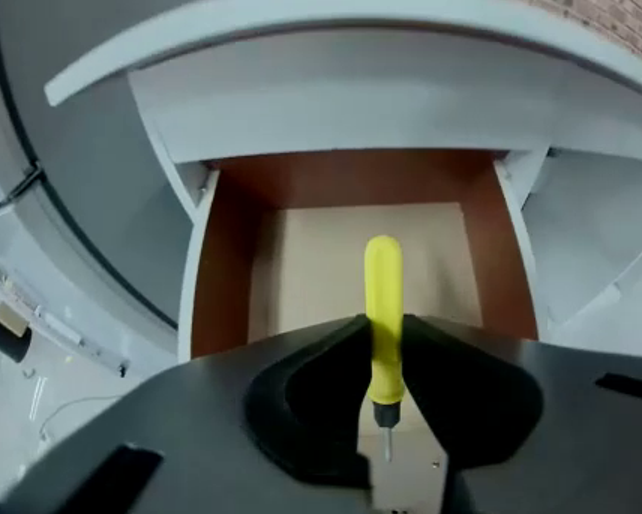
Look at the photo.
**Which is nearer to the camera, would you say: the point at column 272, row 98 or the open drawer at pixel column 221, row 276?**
The point at column 272, row 98.

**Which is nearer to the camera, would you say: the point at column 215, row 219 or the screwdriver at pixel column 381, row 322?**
The screwdriver at pixel column 381, row 322.

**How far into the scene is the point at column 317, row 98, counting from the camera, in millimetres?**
About 115 mm.

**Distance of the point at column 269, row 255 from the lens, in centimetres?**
About 28.8 cm.

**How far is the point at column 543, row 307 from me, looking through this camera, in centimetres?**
About 13.3 cm.

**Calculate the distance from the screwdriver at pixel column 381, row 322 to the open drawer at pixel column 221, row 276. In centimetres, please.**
About 17.5 cm.

